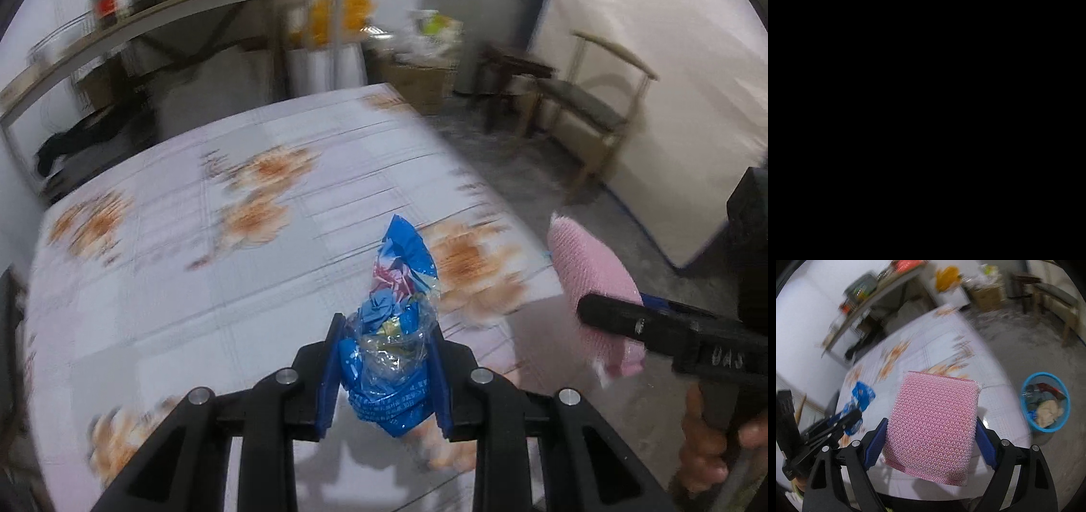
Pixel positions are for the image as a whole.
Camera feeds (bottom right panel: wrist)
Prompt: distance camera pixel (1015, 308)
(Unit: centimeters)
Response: Around 85.5 centimeters

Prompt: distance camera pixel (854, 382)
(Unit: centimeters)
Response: Around 47.4 centimeters

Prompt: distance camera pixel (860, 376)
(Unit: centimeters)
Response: Around 46.5 centimeters

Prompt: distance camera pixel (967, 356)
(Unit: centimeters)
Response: Around 22.6 centimeters

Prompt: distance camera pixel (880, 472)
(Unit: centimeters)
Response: Around 18.1 centimeters

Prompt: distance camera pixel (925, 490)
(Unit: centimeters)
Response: Around 13.2 centimeters

